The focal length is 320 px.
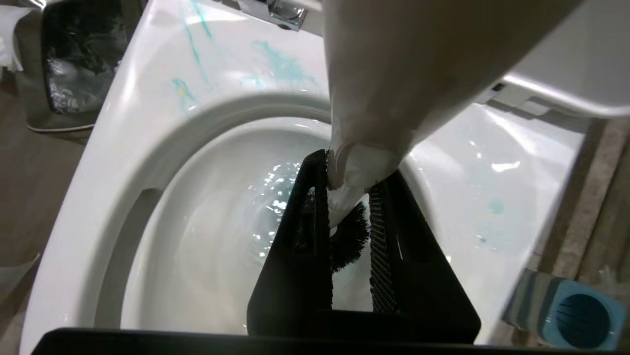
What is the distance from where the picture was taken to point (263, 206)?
0.429m

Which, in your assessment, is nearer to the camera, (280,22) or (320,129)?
(280,22)

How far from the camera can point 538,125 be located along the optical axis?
0.264 metres

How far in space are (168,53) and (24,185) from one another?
51.7cm

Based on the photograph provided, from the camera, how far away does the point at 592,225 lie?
59.4 centimetres

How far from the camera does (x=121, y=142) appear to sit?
280 mm

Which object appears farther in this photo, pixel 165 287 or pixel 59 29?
pixel 59 29

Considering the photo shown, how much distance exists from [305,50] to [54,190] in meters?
0.652

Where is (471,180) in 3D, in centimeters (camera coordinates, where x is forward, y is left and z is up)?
(26.4, -13.0, -0.5)

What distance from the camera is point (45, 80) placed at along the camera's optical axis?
435 millimetres

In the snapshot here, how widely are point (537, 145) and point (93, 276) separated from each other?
0.394 metres

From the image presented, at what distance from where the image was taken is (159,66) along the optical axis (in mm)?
285

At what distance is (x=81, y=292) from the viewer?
0.872 ft

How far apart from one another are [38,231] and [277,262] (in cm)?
80.6

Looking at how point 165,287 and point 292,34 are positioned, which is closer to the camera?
point 292,34

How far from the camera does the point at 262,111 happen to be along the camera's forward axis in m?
0.315

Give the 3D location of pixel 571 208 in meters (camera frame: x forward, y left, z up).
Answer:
(0.614, -0.502, -0.068)
